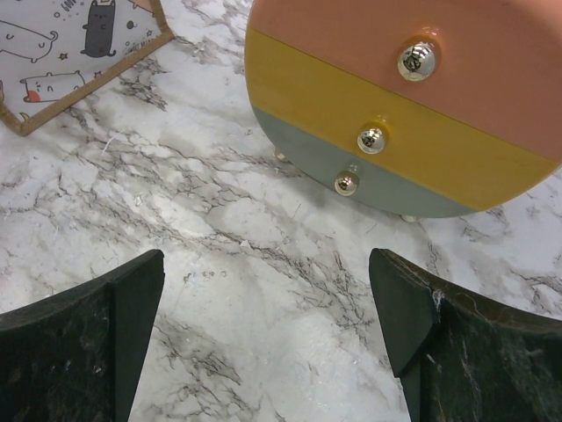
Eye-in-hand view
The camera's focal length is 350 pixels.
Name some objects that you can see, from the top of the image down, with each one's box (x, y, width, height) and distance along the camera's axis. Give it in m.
1. white cat print cloth: [0, 0, 161, 121], 0.344 m
2. colorful mini drawer box: [246, 0, 316, 217], 0.213 m

